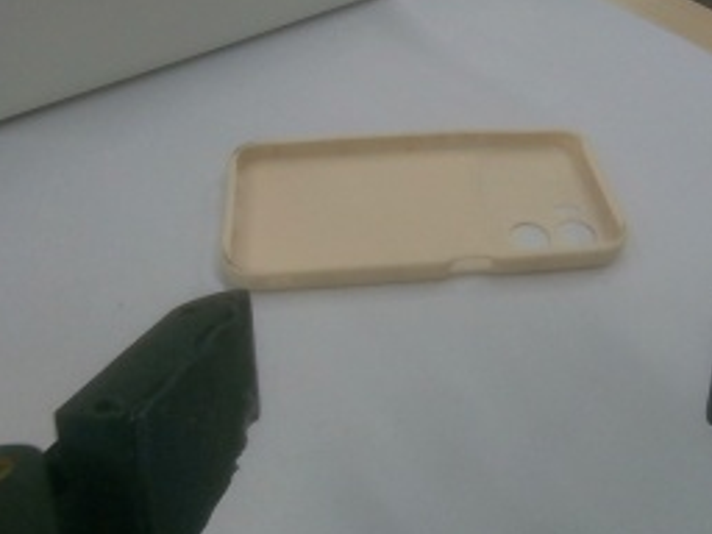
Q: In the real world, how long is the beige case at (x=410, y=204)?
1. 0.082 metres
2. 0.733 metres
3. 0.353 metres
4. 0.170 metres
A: 4.
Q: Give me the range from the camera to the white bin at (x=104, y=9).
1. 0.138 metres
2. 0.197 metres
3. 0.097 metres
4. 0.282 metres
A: 4.
